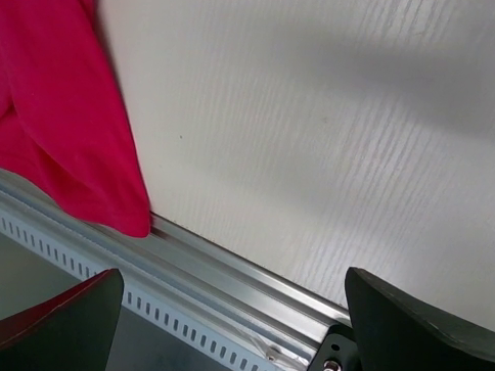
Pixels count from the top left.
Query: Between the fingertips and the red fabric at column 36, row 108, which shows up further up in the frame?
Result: The red fabric at column 36, row 108.
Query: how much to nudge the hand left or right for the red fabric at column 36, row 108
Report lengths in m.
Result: Left by 0.147 m.
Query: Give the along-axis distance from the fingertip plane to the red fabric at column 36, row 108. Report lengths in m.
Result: Around 0.173 m.
